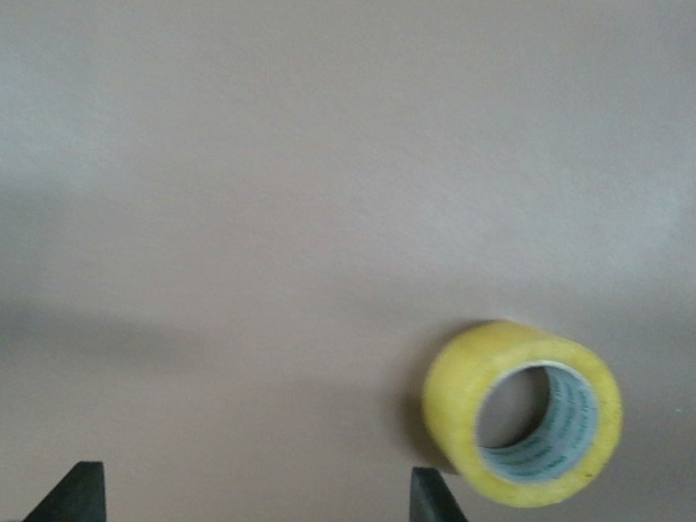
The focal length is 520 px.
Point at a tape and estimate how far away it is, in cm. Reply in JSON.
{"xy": [535, 473], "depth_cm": 33.7}
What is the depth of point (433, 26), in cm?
32.0
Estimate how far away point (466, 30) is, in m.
0.32
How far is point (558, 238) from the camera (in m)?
0.35
